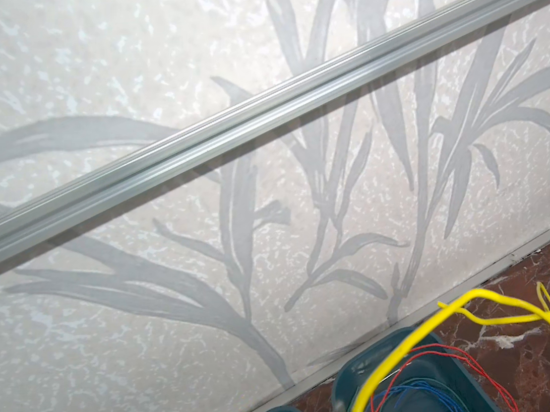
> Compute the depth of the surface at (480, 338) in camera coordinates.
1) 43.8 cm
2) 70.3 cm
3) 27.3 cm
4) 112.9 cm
1) 43.8 cm
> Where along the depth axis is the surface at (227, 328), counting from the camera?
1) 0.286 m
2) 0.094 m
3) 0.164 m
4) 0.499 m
4) 0.499 m
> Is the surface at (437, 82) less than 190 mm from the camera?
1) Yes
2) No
2) No
